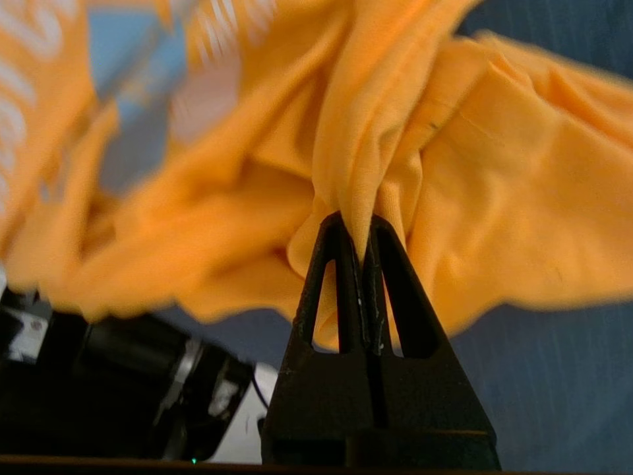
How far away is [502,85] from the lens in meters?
0.132

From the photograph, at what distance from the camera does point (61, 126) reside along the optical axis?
0.126 meters

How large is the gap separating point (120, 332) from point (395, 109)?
2.025 feet

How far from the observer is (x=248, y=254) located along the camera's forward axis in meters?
0.151

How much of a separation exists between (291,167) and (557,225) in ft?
0.316

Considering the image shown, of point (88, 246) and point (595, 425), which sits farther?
point (595, 425)

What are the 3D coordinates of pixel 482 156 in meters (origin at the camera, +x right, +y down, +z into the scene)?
(0.055, -0.027, 0.140)

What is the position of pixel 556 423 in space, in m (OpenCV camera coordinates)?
(0.121, 0.094, 0.210)

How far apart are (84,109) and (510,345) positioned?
0.195 metres

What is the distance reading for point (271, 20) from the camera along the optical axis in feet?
0.401

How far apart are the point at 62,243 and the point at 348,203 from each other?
0.098 metres

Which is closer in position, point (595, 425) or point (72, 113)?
point (72, 113)

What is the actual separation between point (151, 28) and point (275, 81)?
0.037 metres

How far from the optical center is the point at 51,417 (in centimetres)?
35.4

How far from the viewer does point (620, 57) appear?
15.1 cm

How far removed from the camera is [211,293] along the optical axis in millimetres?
157

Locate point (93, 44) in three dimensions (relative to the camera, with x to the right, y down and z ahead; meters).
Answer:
(-0.062, -0.054, 0.117)

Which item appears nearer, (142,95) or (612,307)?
(142,95)

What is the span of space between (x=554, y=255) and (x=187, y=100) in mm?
136

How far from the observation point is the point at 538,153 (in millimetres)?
140

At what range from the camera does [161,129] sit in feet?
0.432
